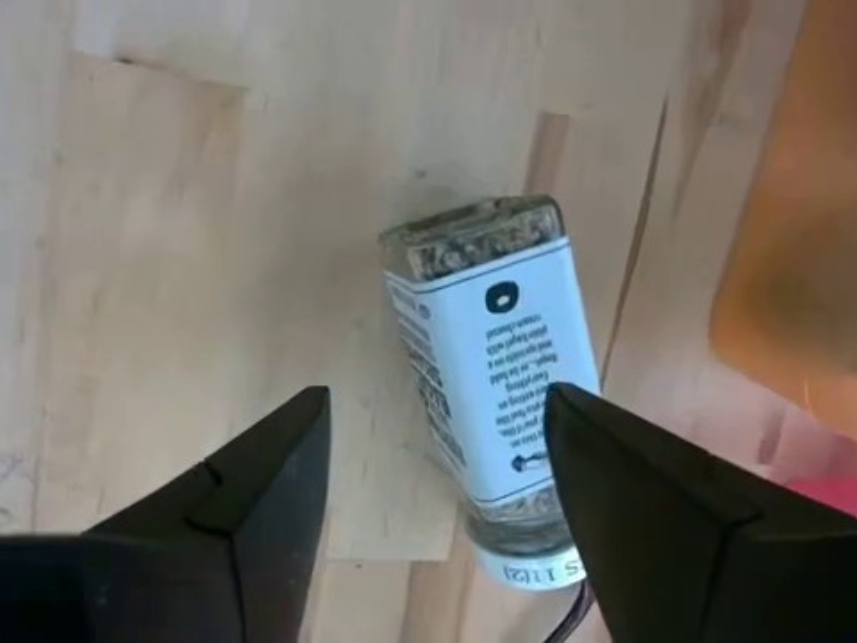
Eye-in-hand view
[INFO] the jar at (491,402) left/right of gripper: right
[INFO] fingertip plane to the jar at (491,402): 0.037 meters
